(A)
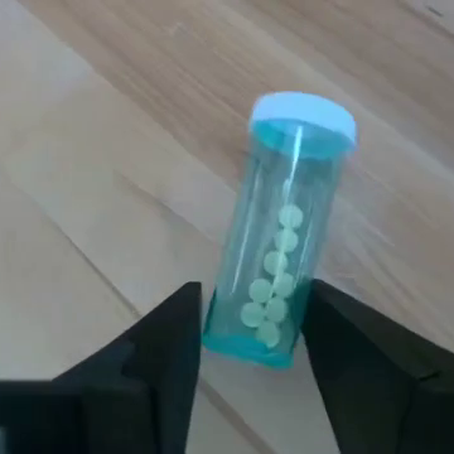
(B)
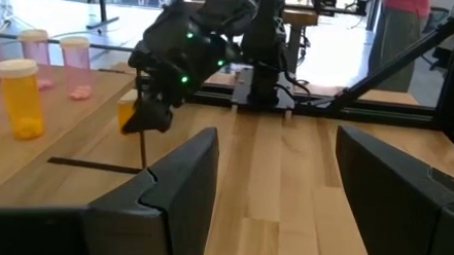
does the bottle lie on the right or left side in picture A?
Right.

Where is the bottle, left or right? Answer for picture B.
Left.

